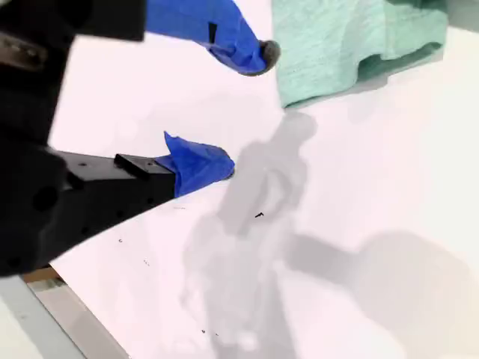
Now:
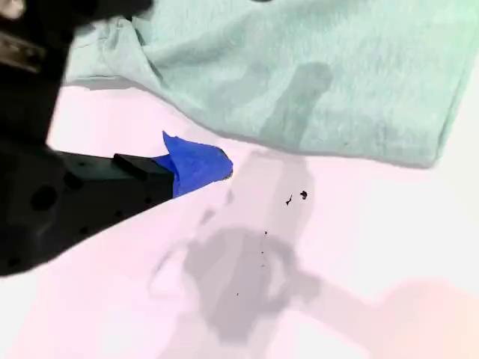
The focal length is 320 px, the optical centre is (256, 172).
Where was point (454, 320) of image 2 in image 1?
out of view
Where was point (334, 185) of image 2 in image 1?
out of view
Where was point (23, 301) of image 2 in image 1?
[305, 308]
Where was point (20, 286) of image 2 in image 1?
[296, 284]
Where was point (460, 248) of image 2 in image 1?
out of view
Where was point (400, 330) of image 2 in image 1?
out of view
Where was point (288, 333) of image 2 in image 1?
out of view
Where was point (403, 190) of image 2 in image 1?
out of view
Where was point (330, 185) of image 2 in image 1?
out of view
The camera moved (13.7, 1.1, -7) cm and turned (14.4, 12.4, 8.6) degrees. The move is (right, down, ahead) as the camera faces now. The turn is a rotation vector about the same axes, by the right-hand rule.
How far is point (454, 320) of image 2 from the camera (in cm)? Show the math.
In image 1: out of view, so can't triangulate
Estimated depth ≈ 9.7 cm
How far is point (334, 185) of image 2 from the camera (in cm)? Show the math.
In image 1: out of view, so can't triangulate
Estimated depth ≈ 12.3 cm
